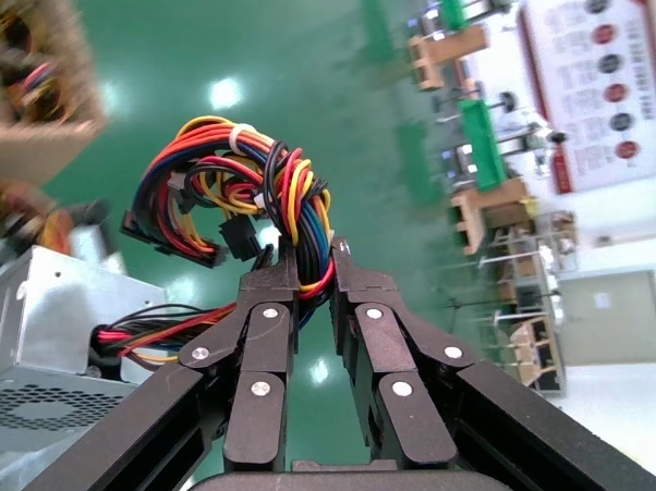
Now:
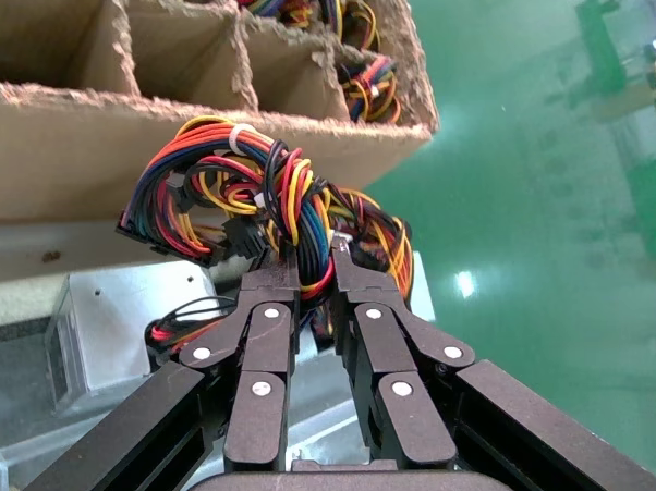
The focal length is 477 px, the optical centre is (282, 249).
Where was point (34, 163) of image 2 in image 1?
out of view
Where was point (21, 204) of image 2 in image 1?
out of view
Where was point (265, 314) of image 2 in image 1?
on the gripper
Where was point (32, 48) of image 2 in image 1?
out of view
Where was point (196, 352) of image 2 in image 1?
on the gripper
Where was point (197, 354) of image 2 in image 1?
on the gripper
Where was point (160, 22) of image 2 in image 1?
out of view
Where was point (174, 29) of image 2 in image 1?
out of view
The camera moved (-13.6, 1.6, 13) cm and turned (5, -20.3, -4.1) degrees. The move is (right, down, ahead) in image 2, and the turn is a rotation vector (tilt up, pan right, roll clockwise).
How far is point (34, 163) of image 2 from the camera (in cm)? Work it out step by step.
In image 1: out of view, so can't triangulate
Depth by eye ≈ 27.4 cm
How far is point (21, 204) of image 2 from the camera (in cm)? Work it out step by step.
In image 1: out of view, so can't triangulate
Depth by eye ≈ 31.3 cm
